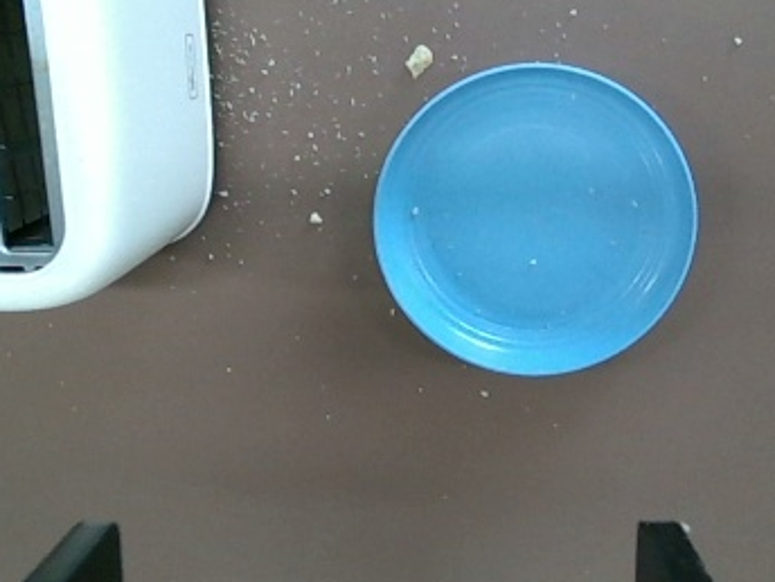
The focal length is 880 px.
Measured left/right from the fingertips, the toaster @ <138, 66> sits 13.9 centimeters left.
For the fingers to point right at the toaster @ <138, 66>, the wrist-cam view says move up.
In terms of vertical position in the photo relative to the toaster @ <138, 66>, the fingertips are further down.
